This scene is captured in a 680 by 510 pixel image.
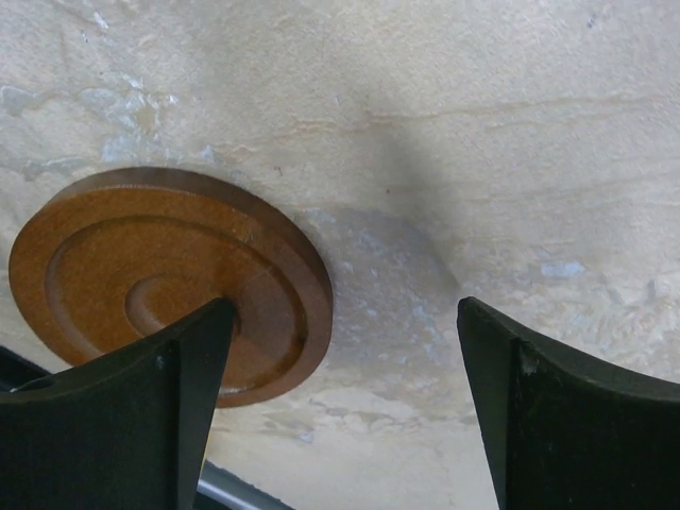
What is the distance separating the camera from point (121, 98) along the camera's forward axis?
4.34 inches

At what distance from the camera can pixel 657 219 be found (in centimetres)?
13.5

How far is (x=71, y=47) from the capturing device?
0.102 m

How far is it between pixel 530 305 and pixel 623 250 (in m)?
0.036

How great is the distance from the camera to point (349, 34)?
0.101m

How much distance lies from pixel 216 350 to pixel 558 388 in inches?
3.85

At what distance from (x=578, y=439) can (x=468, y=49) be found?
0.090 metres

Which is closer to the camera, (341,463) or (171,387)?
(171,387)

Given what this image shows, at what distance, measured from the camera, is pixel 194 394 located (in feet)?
0.374

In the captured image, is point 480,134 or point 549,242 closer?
point 480,134

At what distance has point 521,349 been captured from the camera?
0.096m

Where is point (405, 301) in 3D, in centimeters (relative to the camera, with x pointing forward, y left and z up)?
(15.7, -2.2, -1.5)

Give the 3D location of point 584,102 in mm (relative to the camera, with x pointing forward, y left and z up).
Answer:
(112, -64, 43)

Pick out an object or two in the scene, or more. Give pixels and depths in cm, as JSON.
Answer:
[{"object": "reddish ringed coaster", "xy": [139, 276], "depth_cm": 14.0}]

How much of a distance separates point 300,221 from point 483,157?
0.059m

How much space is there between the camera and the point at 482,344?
0.121 metres

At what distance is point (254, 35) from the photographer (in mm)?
101

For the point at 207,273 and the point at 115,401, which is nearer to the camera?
the point at 115,401
